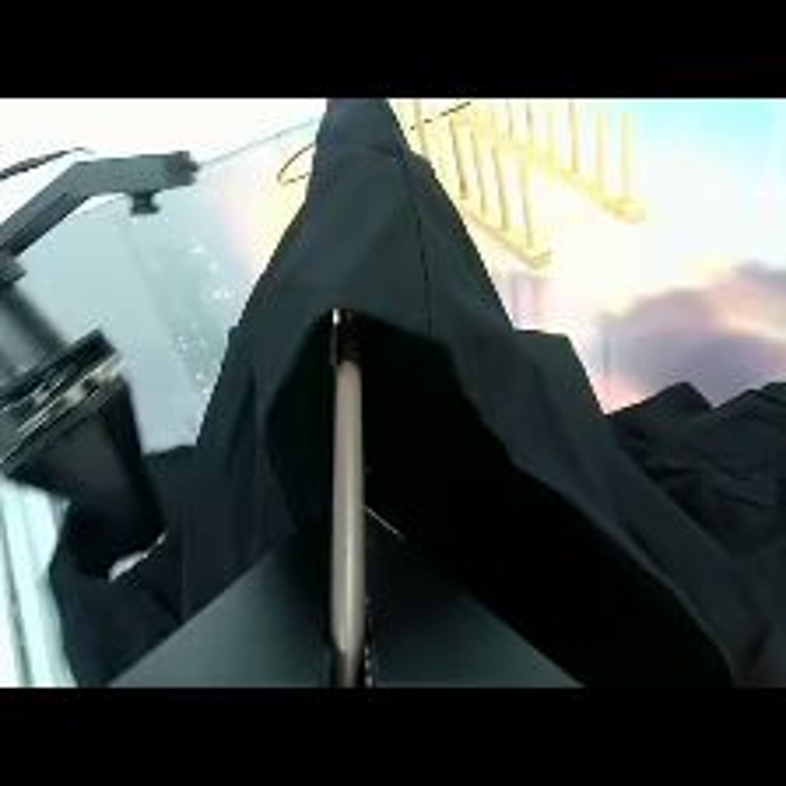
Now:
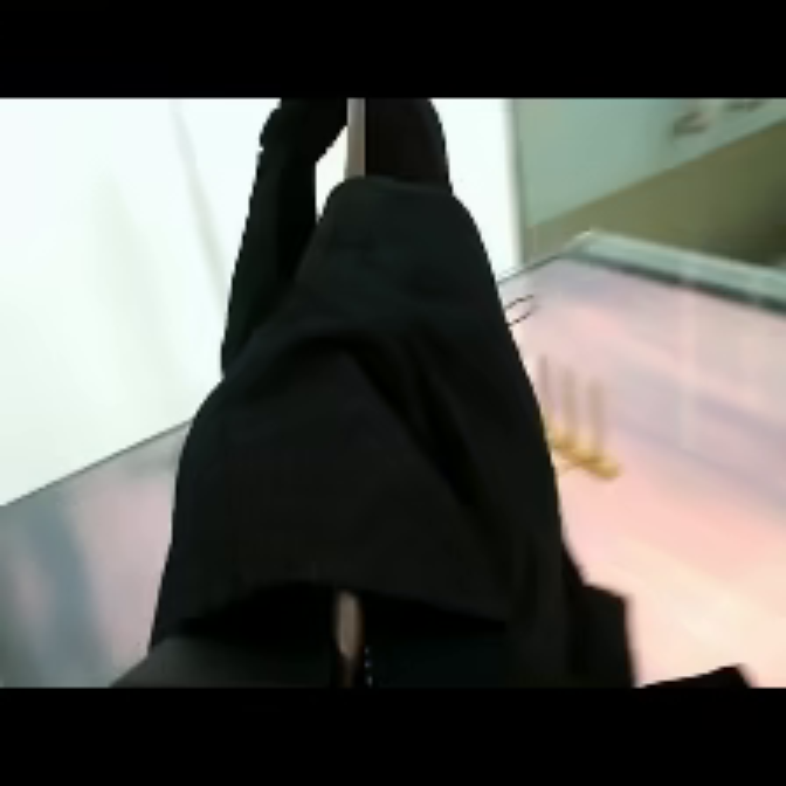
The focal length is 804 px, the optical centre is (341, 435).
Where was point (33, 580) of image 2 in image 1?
[47, 308]
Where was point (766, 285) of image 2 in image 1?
out of view
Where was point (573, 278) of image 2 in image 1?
out of view
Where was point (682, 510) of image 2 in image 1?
[709, 253]
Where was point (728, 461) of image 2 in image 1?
out of view
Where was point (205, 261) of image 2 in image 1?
out of view
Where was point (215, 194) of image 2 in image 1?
out of view
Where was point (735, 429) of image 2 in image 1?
out of view
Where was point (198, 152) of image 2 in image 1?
out of view
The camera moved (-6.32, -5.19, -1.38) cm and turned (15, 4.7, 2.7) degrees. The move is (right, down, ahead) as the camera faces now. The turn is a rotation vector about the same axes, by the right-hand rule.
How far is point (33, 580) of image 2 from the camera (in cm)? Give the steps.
In image 1: (47, 308)
Lens distortion: small
With the camera's turn undone = (47, 308) rotated by (-15, -4.7, -2.7) degrees = (-30, 535)
Shift in x = -30 - 33 = -63 px
Pixels from centre = -30 - 341 = -371 px
Depth = (focal length * move right - pixels from centre * move ahead) / shift = (804 * (-6.32) - (-371) * (-1.38)) / (-63) = (-5081.28 - 511.98) / (-63) = -5593.26 / (-63) = 88.8 cm
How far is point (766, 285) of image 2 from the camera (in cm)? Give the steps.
In image 1: out of view, so can't triangulate
Depth: about 112.0 cm
